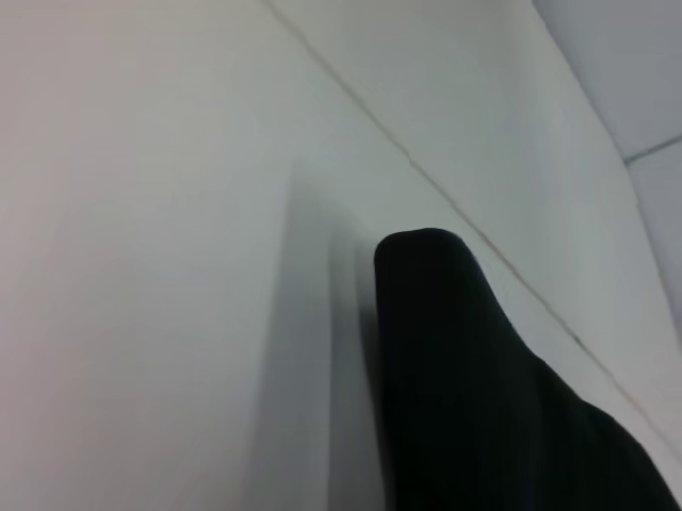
Q: Can you see whether the surface at (167, 328) or the surface at (564, 19) is farther from the camera?
A: surface at (564, 19)
Q: Can you see whether the surface at (299, 328) or the surface at (124, 441) is farther from the camera?
A: surface at (299, 328)
Q: Can you see whether the surface at (341, 439) or the surface at (44, 399) is farther from the camera?
A: surface at (341, 439)
Q: Where along the depth axis is the surface at (314, 290), counting from the camera? [cm]
A: 22.6
Q: How far apart are the surface at (341, 439) and the surface at (167, 328) in real space, point to point? [cm]
A: 7.2
Q: Give me the direct distance from the surface at (299, 328) to the surface at (564, 19). [cm]
A: 81.1
